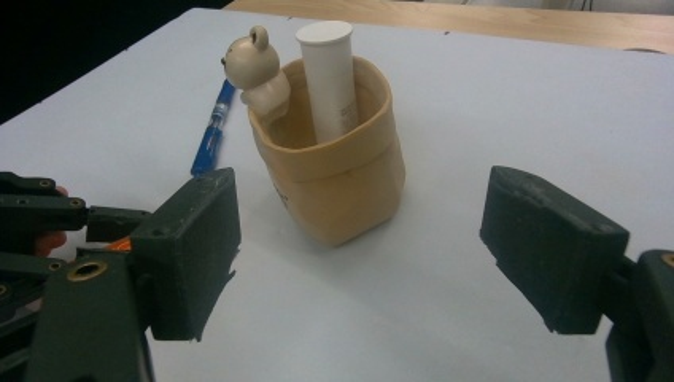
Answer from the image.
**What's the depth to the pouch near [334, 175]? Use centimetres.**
Approx. 15.1 centimetres.

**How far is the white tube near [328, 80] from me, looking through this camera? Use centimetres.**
Approx. 16.5 centimetres.

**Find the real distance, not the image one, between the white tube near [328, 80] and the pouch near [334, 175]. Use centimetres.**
Approx. 4.9 centimetres.

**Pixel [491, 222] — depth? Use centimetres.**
Approx. 9.5 centimetres.

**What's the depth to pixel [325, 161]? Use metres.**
Approx. 0.143 metres.

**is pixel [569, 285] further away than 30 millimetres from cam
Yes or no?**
Yes.

